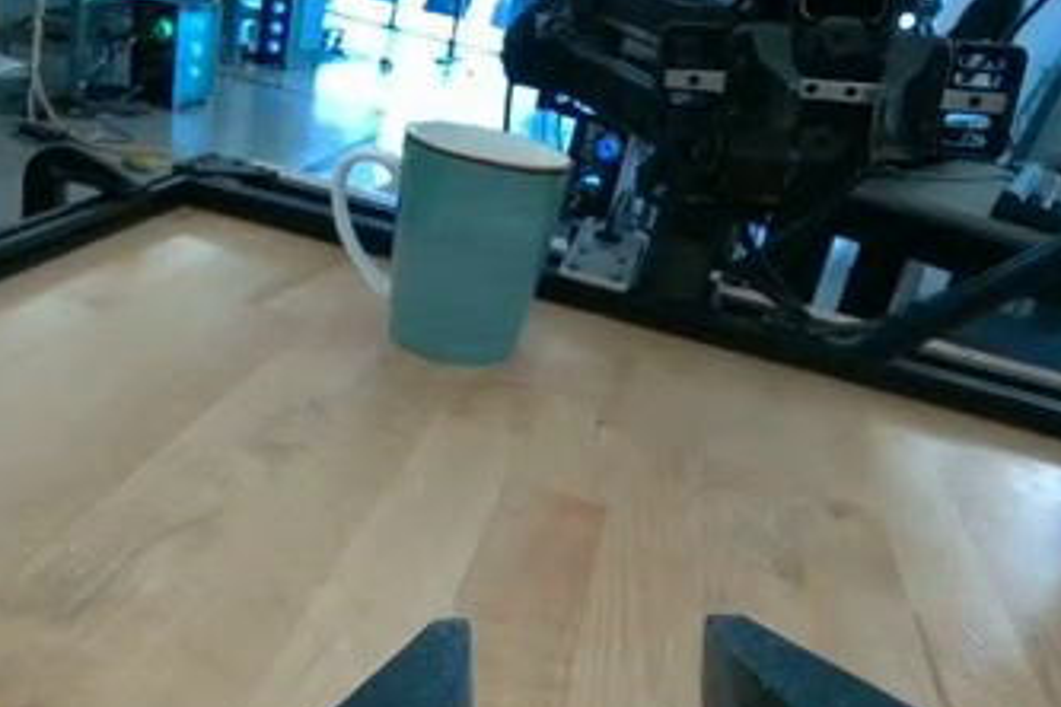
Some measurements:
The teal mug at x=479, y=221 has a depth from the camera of 55 cm.
